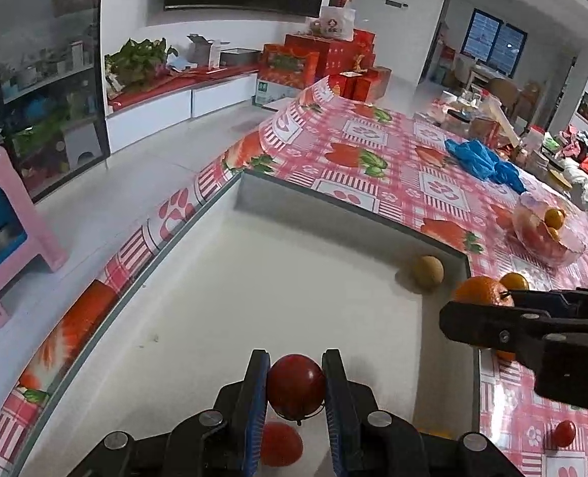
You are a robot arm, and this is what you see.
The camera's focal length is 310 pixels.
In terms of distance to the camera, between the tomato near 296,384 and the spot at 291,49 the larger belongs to the spot at 291,49.
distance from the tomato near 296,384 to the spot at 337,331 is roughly 10.6 cm
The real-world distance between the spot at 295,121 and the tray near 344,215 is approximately 24.5 cm.
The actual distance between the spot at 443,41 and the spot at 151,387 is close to 704.2 cm.
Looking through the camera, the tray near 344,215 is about 25.8 cm away.
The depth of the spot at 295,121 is 44.3 cm.
